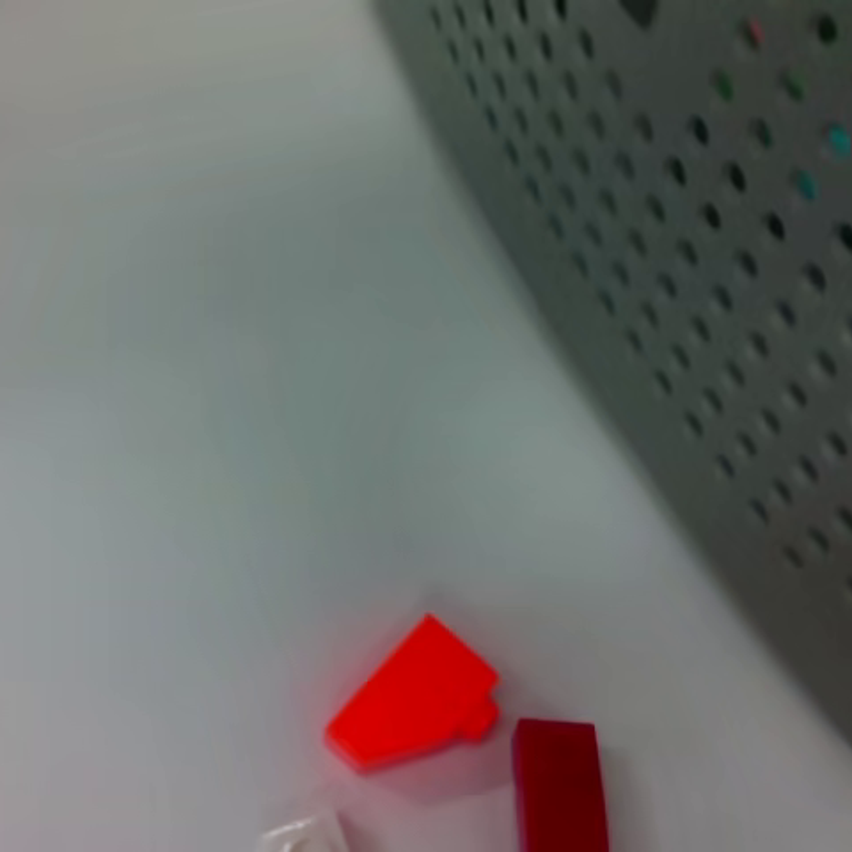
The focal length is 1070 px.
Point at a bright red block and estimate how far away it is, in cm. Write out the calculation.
Pixel: (414, 717)
Edges: (366, 773), (475, 653)
Apparent span = sqrt((475 - 366)^2 + (773 - 653)^2) = 162 px
True span ≈ 3.3 cm
Distance = focal length * true span / apparent span = 1070 * 3.3 / 162 = 21.8 cm
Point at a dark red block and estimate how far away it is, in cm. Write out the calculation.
Pixel: (558, 792)
Edges: (515, 785), (602, 785)
Apparent span = 602 - 515 = 87 px
True span ≈ 1.7 cm
Distance = focal length * true span / apparent span = 1070 * 1.7 / 87 = 20.9 cm
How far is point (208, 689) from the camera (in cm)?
22.9
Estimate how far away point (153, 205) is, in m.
0.28
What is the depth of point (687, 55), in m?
0.17
